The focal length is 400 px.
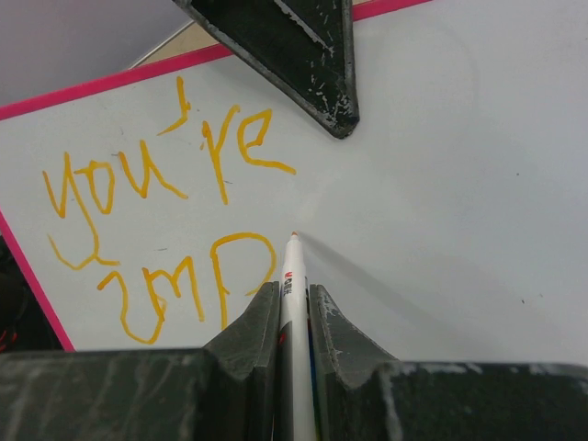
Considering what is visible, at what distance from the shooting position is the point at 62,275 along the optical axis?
21.9 centimetres

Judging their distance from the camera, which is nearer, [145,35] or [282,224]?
[282,224]

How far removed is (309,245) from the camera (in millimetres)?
190

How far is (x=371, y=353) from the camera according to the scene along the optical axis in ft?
0.27

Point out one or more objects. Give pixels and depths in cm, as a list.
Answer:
- orange words (182,265): 20.5 cm
- white pen (293,277): 14.2 cm

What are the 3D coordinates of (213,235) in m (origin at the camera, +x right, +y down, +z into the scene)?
(-0.039, 0.007, 0.197)

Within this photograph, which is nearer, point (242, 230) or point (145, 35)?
point (242, 230)

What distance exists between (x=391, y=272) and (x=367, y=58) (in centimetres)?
9.5

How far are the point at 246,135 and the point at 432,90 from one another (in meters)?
0.08

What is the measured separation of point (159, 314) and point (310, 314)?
5.20 inches

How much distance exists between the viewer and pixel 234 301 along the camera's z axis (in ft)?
0.69

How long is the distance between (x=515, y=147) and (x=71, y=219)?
211 mm

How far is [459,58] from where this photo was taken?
0.506 feet

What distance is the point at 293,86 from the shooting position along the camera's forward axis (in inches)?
6.13

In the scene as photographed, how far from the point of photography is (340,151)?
17.3cm

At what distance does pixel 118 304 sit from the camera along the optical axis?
22.1cm

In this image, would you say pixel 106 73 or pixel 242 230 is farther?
pixel 106 73

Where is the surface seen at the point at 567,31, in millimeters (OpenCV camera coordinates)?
(102, -70, 146)
